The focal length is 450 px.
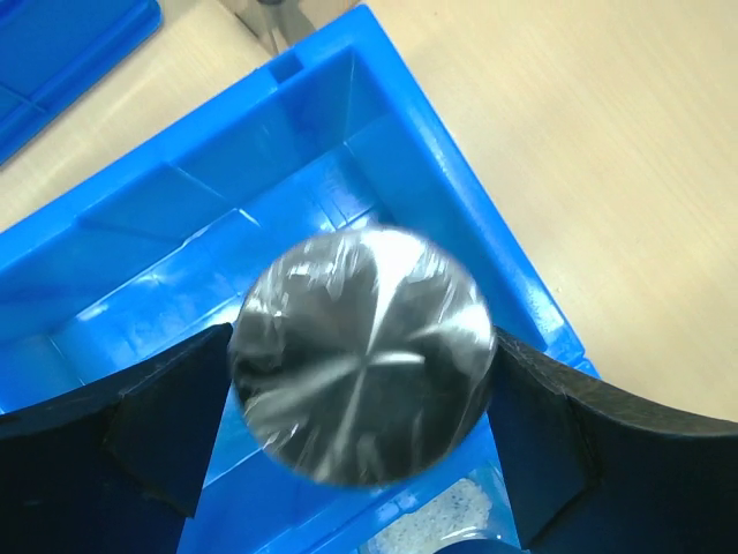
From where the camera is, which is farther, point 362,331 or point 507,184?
point 507,184

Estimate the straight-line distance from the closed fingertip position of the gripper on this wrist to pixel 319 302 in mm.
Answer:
40

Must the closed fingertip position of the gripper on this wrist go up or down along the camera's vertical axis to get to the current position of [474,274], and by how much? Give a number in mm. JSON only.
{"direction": "up", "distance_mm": 20}

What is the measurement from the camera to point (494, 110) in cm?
27.5

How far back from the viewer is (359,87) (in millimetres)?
173

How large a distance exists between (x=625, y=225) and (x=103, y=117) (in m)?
0.323

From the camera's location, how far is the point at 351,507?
0.538 feet

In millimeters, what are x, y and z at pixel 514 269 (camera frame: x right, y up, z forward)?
(51, 5, 161)

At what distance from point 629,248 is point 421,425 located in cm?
24.0

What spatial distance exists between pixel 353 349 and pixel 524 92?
0.766 ft

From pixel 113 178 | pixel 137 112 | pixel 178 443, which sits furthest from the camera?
pixel 137 112

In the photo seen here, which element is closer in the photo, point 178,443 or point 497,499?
point 178,443

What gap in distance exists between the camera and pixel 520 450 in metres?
0.108

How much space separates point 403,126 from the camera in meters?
0.157

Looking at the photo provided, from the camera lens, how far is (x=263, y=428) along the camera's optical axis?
0.112 m

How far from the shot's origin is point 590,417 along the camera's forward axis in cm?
7.3

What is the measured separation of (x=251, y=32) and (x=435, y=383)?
9.49 inches

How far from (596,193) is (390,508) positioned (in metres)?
0.228

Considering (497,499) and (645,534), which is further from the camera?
(497,499)

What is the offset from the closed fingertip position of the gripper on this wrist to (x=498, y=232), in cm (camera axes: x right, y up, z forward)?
(5.0, 3.4, 1.0)

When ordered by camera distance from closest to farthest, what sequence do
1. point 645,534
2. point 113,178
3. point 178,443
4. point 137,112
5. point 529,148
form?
point 645,534, point 178,443, point 113,178, point 137,112, point 529,148

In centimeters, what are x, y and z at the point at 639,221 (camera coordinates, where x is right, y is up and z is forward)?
(17.2, 4.0, 28.8)

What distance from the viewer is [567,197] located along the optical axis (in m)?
0.282

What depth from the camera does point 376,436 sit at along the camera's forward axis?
11.2cm

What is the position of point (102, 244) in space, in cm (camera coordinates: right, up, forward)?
(-11.0, 1.6, 18.3)

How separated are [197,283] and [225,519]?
0.415 feet

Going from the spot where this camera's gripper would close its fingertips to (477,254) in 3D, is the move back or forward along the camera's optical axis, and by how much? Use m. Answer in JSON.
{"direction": "forward", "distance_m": 0.022}
